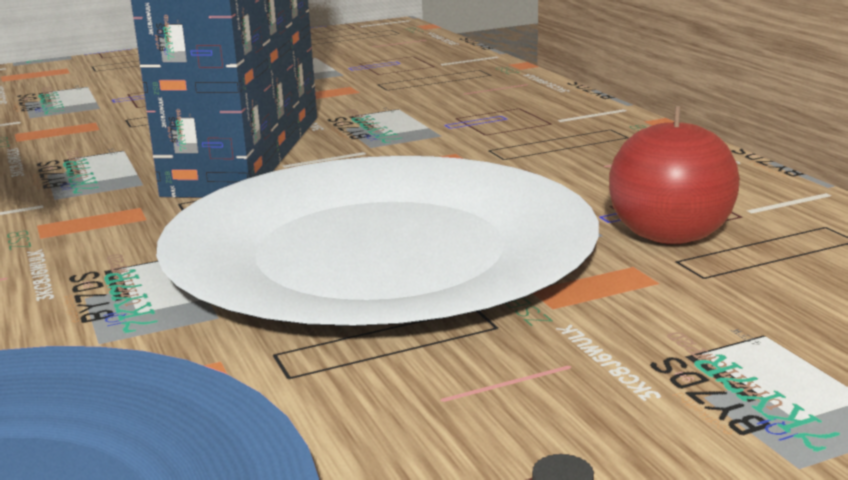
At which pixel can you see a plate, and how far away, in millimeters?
(377, 240), 540 millimeters

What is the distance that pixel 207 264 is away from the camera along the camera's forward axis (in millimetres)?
500

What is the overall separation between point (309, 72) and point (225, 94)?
0.160 metres

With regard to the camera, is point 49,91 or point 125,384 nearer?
point 125,384

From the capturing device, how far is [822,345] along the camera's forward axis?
42.9 centimetres

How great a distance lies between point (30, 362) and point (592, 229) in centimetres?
26.6

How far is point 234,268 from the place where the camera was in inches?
19.76

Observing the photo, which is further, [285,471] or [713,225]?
[713,225]

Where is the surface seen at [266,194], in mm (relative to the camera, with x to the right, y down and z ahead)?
(-89, -26, 588)

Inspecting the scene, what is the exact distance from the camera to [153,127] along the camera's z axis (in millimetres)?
607

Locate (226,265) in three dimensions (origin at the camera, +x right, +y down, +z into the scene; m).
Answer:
(-0.096, 0.012, 0.503)

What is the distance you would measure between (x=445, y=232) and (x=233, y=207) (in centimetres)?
11.9

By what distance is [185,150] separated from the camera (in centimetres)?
61.0

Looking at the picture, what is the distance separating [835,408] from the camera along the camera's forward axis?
0.385 m

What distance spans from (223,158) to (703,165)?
0.905 ft

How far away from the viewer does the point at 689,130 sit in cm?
51.3

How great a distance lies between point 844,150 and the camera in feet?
2.679

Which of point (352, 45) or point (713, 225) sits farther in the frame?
point (352, 45)
